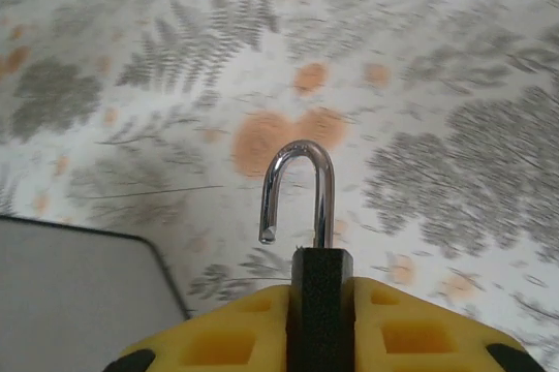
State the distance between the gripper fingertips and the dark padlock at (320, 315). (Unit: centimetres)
2.1 cm.
